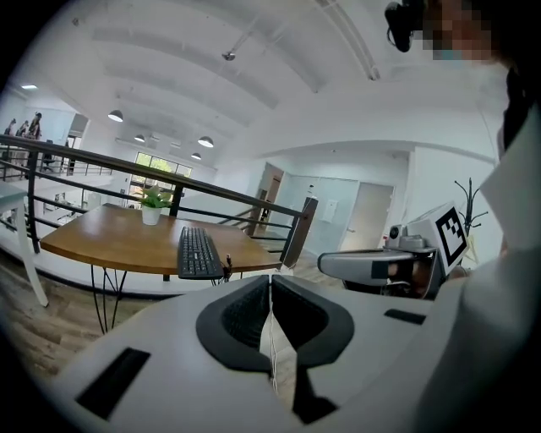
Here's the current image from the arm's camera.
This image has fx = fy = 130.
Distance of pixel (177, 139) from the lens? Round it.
4.8 m
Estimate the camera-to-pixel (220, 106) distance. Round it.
3.1 m
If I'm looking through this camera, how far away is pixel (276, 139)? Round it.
2.7 m
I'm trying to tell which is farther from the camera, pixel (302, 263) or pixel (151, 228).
pixel (302, 263)
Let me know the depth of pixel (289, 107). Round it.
2.6 m
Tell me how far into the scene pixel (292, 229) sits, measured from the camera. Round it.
1.8 m
